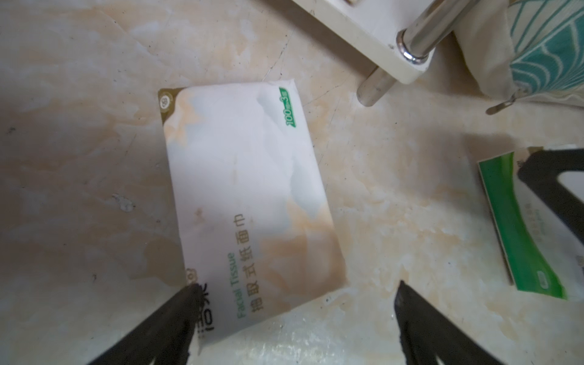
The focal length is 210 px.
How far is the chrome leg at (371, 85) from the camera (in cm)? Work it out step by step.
Actual span ≈ 2.3 cm
Edges: (365, 79), (382, 95)
Apparent span = √((382 − 365)² + (95 − 79)²) = 23 px
Distance from the camera = focal length × actual span / apparent span = 210 × 2.3 / 23 = 21.0 cm
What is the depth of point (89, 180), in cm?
14.3
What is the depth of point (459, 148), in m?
0.251
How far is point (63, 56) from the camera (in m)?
0.155
